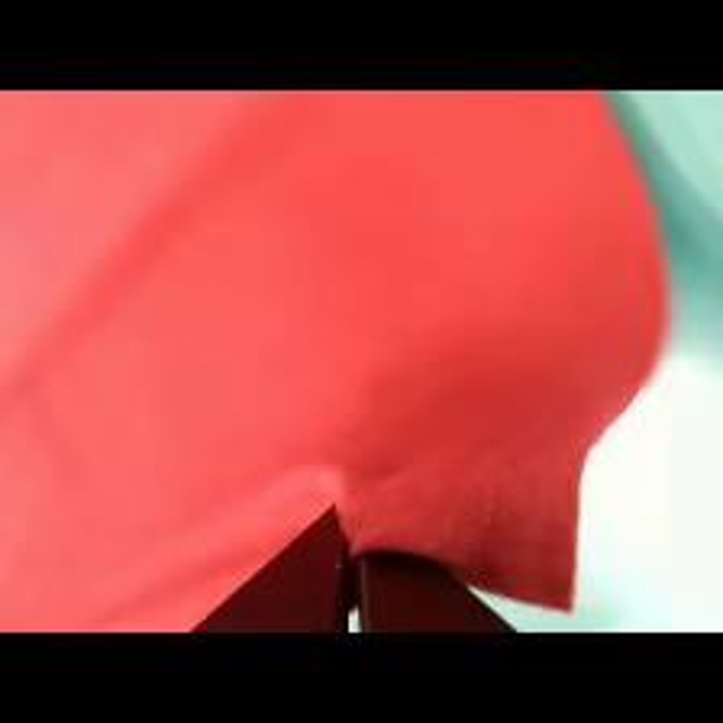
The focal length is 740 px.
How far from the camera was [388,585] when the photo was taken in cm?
12.3

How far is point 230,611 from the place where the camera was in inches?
4.47

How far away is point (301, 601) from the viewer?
0.385ft
